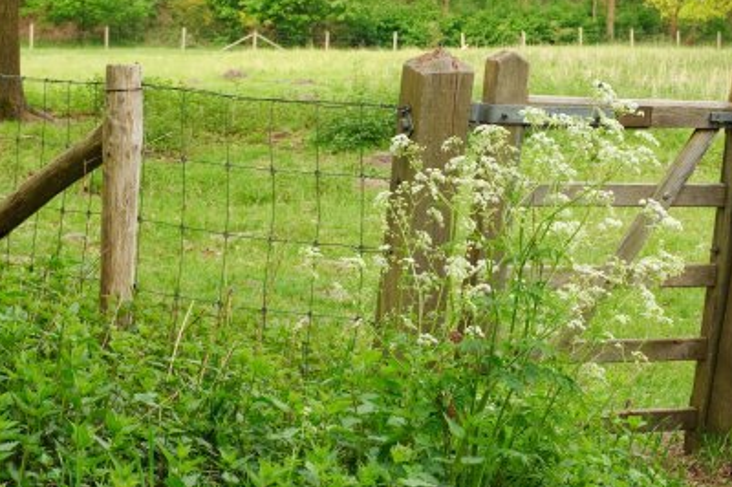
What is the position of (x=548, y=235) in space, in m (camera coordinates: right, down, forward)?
(0.61, -0.03, 4.29)

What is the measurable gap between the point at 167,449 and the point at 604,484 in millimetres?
1380

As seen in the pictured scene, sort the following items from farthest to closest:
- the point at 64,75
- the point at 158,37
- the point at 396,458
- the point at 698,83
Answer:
the point at 158,37 → the point at 64,75 → the point at 698,83 → the point at 396,458

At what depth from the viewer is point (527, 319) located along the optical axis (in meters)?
3.92

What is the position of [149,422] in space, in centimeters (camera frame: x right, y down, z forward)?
(-71, 58, 433)

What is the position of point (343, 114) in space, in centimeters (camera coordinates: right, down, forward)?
(-33, -190, 1895)

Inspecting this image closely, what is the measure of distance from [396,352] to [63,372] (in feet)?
3.65

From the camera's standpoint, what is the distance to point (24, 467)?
3.87 metres

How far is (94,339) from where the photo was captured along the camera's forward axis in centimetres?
494

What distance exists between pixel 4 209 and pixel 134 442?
232 centimetres

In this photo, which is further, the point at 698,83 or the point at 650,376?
the point at 698,83

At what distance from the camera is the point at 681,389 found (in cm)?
791

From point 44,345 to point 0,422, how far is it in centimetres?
107

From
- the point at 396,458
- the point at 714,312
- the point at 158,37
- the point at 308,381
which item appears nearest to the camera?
the point at 396,458

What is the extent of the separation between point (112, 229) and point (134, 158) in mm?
331

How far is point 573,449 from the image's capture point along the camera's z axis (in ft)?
13.3

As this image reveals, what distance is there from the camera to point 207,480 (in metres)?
3.90

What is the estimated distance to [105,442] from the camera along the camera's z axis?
151 inches

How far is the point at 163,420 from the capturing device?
14.5 feet

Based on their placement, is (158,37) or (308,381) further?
(158,37)

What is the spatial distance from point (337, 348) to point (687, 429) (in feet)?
6.76

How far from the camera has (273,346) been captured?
18.3 ft

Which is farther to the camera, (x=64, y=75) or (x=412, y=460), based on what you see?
(x=64, y=75)
